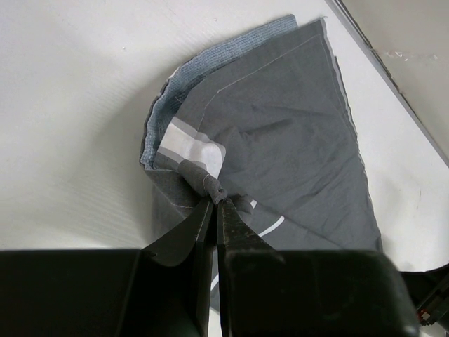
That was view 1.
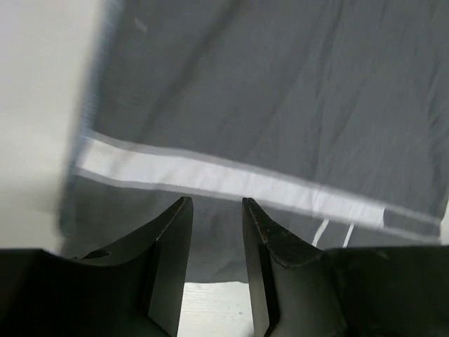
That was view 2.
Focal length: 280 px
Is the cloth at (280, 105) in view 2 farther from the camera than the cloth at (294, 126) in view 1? No
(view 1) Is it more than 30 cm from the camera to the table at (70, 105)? No
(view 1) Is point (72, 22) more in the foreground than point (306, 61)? Yes
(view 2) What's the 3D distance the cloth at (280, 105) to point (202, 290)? 19 cm
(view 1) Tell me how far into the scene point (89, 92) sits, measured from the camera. 22 cm
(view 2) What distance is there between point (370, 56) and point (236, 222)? 23 cm
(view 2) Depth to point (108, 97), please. 20 cm
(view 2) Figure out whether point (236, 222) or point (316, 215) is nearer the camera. Point (236, 222)
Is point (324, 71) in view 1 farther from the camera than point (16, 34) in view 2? Yes
